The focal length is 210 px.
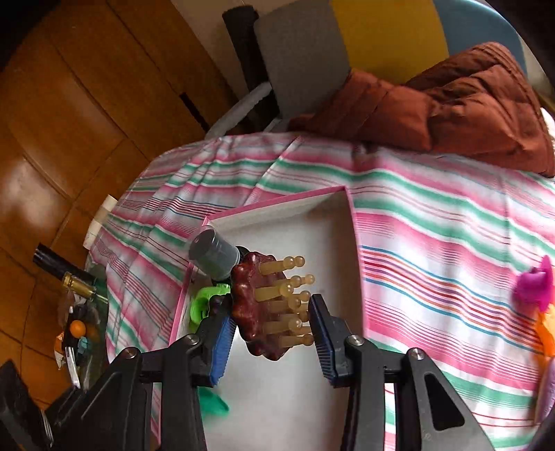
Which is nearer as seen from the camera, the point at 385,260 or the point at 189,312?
the point at 385,260

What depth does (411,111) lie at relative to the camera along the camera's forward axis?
0.197 metres

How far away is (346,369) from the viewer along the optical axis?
63mm

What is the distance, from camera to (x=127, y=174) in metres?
0.796

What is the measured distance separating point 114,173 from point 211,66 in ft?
2.927

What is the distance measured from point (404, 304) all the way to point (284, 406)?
134mm

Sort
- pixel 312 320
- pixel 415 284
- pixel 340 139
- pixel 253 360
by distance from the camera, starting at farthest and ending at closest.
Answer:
pixel 340 139 > pixel 253 360 > pixel 415 284 > pixel 312 320

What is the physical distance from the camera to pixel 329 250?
0.208 metres

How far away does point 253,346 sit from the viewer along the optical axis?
0.102m

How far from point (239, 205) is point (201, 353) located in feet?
0.841

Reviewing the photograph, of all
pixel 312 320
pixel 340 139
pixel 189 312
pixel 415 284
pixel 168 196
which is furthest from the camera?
pixel 168 196

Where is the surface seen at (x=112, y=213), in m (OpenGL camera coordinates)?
(-0.636, 0.112, -0.663)

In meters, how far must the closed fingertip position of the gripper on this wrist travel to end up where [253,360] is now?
0.091

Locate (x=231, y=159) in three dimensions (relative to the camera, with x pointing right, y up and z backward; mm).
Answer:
(-83, 168, -404)

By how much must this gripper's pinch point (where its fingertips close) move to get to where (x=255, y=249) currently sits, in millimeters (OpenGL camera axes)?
(-21, 28, -119)

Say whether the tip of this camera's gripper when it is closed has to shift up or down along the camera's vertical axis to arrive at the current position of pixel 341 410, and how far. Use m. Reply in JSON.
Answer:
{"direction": "down", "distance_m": 0.097}

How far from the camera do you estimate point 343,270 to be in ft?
0.619

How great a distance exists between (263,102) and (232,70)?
47.5 cm

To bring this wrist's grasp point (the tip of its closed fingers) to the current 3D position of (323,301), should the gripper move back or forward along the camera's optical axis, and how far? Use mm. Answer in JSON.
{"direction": "back", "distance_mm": 25}

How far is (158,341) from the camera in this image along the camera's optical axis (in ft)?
0.747

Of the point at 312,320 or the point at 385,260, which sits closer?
the point at 312,320

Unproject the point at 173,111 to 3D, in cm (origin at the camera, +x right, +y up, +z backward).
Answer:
(-53.1, 69.7, -89.0)

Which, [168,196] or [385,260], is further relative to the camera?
[168,196]

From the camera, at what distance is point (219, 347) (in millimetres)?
74

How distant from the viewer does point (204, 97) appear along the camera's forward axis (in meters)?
1.004

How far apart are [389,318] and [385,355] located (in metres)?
0.094

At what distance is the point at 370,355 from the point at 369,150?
281 mm
